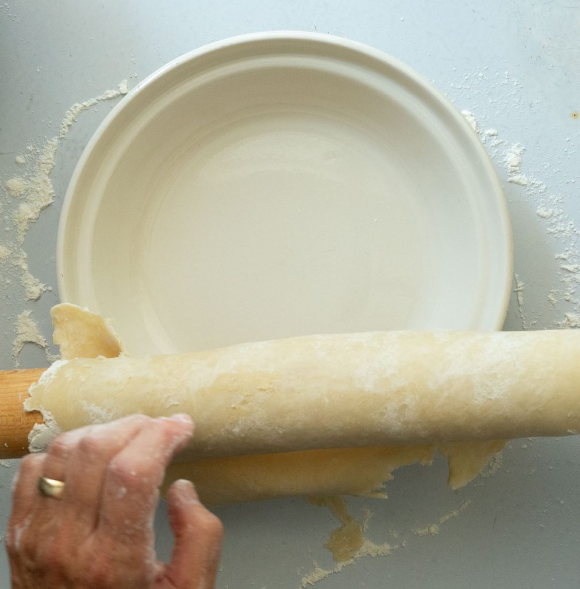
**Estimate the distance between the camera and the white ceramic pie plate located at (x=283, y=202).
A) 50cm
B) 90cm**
A) 50cm

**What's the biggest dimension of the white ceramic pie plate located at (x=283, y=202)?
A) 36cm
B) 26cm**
B) 26cm

